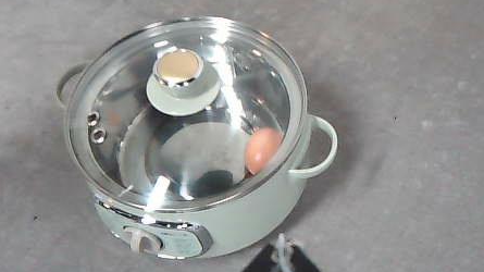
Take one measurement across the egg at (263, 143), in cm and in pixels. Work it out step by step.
True span: about 5.2 cm
Endpoints: (246, 167), (273, 129)
Apparent span = sqrt((273 - 246)^2 + (167 - 129)^2) = 47 px
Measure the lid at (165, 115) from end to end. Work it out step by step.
True span: about 23.4 cm
Endpoints: (66, 123), (304, 105)
Apparent span = sqrt((304 - 66)^2 + (123 - 105)^2) = 239 px
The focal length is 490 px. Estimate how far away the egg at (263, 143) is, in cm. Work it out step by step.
Depth = focal length * true span / apparent span = 490 * 5.2 / 47 = 54.2 cm
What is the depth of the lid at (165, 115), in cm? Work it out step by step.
Depth = focal length * true span / apparent span = 490 * 23.4 / 239 = 48.0 cm
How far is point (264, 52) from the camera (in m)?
0.521
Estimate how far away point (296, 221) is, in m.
0.568
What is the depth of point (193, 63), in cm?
44.4
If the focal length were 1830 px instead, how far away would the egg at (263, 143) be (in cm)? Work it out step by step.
Depth = focal length * true span / apparent span = 1830 * 5.2 / 47 = 202.5 cm
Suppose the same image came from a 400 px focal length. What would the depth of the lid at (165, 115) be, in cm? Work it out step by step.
Depth = focal length * true span / apparent span = 400 * 23.4 / 239 = 39.2 cm
